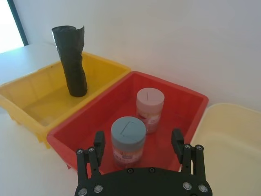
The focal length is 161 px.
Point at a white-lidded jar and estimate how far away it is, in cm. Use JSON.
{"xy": [150, 108], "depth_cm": 27.4}
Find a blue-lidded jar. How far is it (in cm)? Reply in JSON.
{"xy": [128, 140], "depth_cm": 21.1}
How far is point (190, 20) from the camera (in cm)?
32.3
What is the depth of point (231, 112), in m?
0.29
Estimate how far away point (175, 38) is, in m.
0.36
